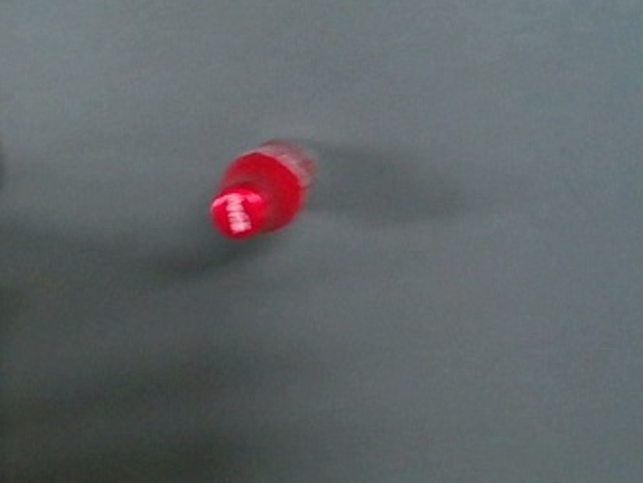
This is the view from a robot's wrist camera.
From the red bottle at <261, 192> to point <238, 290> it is twenty-one centimetres.
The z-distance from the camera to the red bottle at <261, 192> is thirty-nine centimetres.
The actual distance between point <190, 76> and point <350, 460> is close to thirty-three centimetres.
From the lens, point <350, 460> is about sixty-one centimetres away.
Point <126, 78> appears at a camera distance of fifty-six centimetres.
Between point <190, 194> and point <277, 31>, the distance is fourteen centimetres.
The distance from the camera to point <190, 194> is fifty-eight centimetres.
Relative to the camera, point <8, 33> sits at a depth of fifty-six centimetres.
